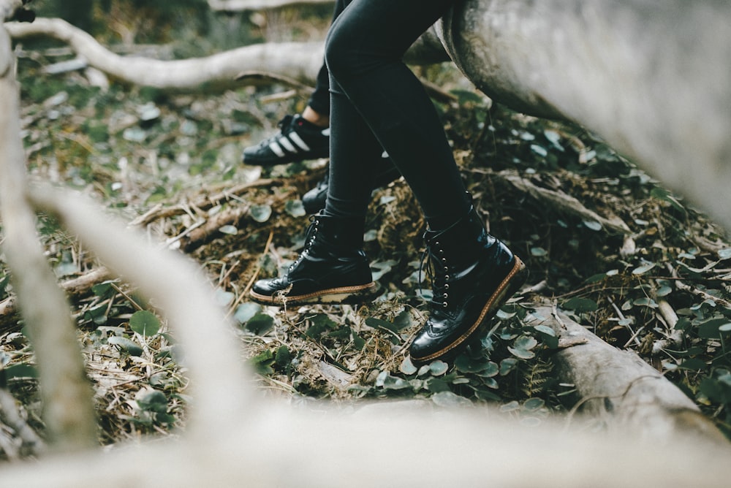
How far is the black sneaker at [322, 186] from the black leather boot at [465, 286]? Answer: 0.56 metres.
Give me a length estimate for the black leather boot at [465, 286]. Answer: 0.27 metres.
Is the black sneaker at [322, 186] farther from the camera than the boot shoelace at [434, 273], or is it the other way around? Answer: The black sneaker.
